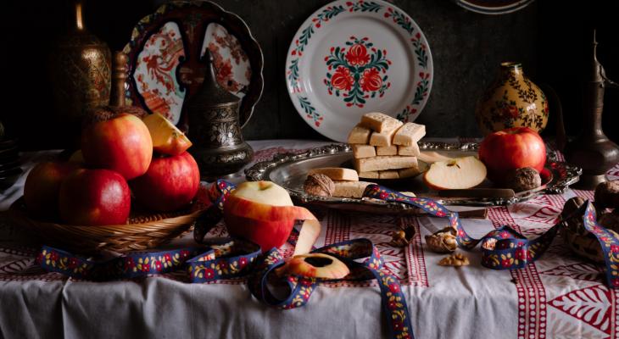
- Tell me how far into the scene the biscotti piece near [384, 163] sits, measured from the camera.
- about 46.7 inches
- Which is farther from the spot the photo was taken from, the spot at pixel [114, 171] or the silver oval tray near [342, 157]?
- the silver oval tray near [342, 157]
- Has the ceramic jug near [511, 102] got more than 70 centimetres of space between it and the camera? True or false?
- true
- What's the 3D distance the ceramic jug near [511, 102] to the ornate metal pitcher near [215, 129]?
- about 15.5 inches
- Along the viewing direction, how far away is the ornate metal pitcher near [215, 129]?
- about 48.7 inches
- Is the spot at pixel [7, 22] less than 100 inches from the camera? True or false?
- true
